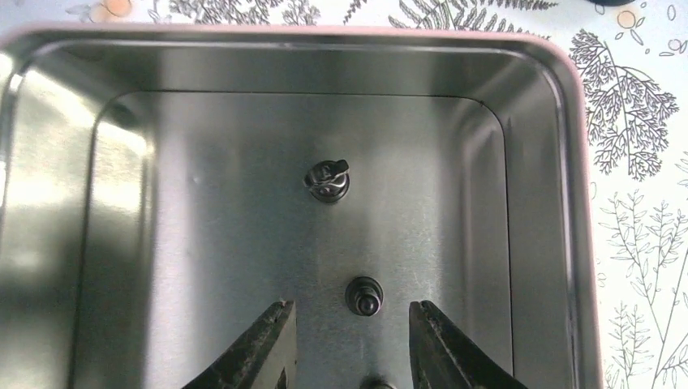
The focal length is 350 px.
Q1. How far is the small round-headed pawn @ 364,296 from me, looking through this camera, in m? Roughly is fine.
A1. roughly 0.14 m

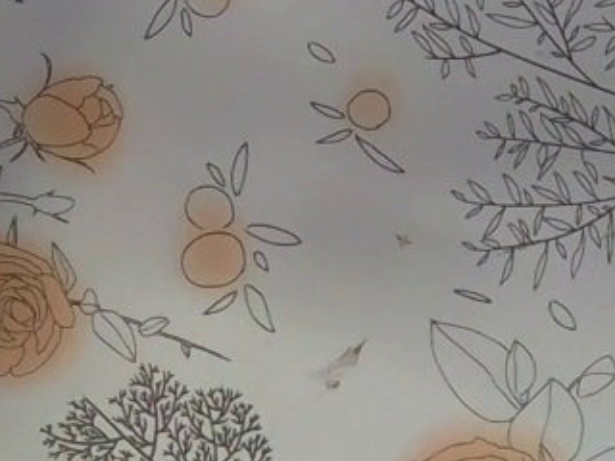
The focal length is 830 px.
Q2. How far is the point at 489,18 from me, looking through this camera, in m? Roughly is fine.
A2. roughly 0.16 m

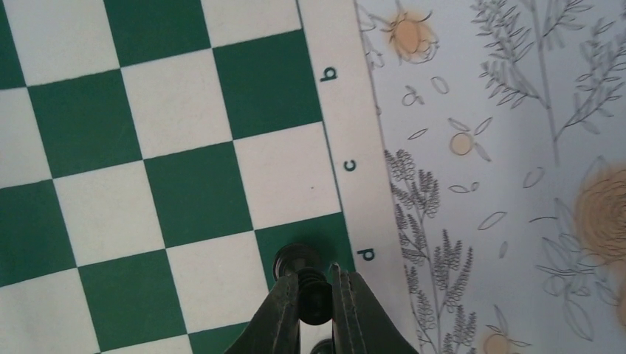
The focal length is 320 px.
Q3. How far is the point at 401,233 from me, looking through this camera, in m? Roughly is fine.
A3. roughly 0.13 m

